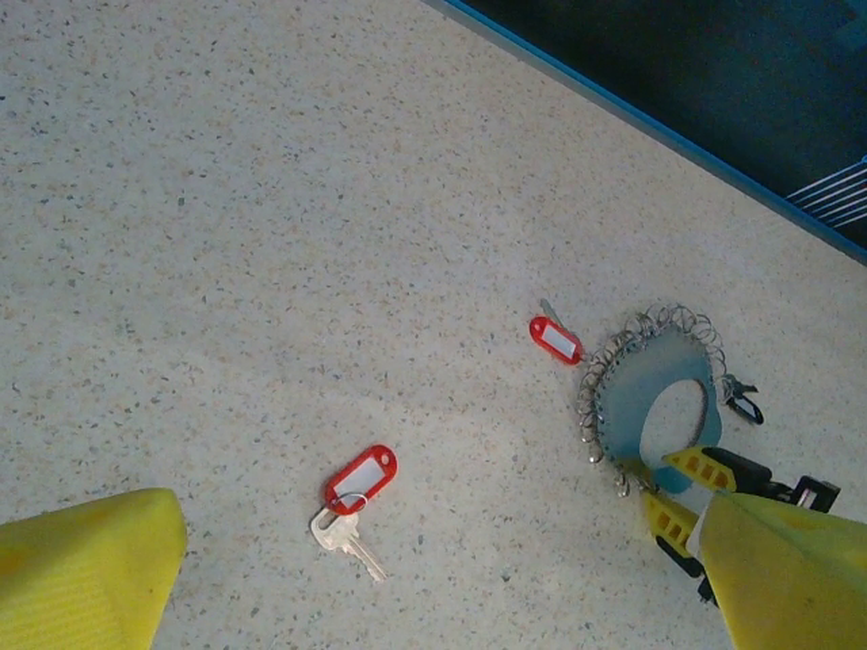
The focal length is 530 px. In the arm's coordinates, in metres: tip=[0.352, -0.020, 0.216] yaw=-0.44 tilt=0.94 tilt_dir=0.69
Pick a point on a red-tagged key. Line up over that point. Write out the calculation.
Red-tagged key: pixel (355, 490)
Spot straight below the gripper: (232, 513)
Error right in the picture ~ 0.062 m
Error up in the picture ~ 0.013 m
Picture right, in the arm's axes = (cos(yaw), sin(yaw)) = (cos(-0.44), sin(-0.44)) = (0.905, -0.426)
Picture up, in the arm's axes = (-sin(yaw), cos(yaw)) = (0.426, 0.905)
Move = error right * picture right + error up * picture up = 0.062 * (0.905, -0.426) + 0.013 * (0.426, 0.905) = (0.062, -0.015) m
New position = tip + move = (0.352, -0.020) + (0.062, -0.015) = (0.414, -0.035) m
Distance to move = sqrt(0.062**2 + (-0.015)**2) = 0.064 m
Lined up already (within 0.02 m)? 0.064 >= 0.02, so no
